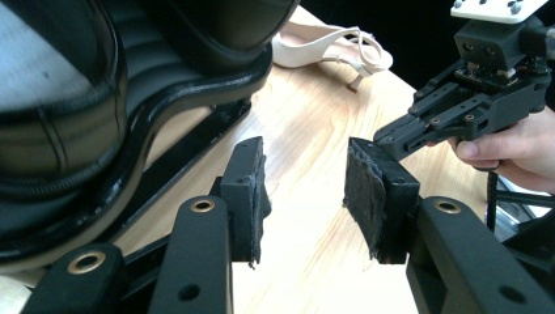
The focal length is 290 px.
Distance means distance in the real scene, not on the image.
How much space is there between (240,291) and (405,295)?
177 millimetres

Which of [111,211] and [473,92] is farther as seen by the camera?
[473,92]

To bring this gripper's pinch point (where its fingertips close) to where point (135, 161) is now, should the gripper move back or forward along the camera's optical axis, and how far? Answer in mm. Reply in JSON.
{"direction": "forward", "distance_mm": 61}

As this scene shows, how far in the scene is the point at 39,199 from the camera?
0.134m

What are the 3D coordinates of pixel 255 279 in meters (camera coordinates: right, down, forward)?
(-0.020, 0.113, 0.262)

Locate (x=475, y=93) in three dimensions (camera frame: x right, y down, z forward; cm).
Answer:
(16.8, -5.4, 23.9)

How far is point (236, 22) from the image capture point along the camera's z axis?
0.188m

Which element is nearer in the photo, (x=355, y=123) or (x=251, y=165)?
(x=251, y=165)

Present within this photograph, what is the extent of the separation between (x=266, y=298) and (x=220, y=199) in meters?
0.215

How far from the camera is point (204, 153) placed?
0.304 m

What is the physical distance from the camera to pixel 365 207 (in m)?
0.093

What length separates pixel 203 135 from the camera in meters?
0.309

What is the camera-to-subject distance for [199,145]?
0.302 meters

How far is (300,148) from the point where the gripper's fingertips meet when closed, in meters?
0.245

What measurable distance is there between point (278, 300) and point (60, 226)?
0.609ft

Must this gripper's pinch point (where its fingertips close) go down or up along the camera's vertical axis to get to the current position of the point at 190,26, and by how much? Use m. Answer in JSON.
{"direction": "up", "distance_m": 0.089}

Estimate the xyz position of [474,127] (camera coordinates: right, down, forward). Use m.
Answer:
(0.147, -0.022, 0.211)

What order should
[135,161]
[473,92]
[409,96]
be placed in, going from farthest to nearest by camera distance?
[409,96]
[473,92]
[135,161]

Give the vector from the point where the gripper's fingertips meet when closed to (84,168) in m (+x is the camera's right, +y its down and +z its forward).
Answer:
(-0.106, 0.004, 0.029)

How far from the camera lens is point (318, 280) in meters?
0.279

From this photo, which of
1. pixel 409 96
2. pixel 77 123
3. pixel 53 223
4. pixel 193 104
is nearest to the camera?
pixel 77 123

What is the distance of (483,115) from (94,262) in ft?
0.818

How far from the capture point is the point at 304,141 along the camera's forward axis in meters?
0.364

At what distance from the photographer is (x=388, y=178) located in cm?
7.8

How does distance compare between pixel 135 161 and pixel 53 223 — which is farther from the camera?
pixel 135 161

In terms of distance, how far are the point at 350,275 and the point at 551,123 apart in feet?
0.728

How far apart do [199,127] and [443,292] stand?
28.3 centimetres
